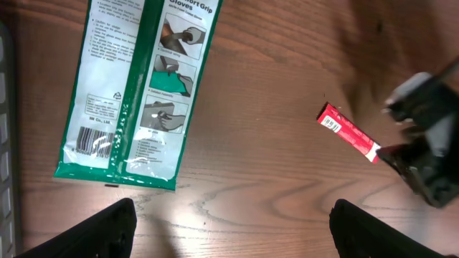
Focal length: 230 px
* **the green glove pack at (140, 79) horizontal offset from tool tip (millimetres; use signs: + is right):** -104
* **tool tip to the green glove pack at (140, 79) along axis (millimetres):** 192
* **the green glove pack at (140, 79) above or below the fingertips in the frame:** above
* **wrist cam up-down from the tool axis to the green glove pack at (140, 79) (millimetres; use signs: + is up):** 7
